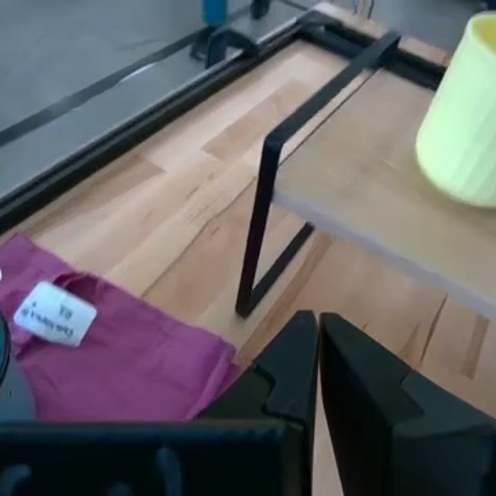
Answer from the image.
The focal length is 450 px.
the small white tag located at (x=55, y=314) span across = 4 centimetres.
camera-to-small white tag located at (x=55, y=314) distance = 35 centimetres.
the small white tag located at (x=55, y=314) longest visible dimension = 6 centimetres.
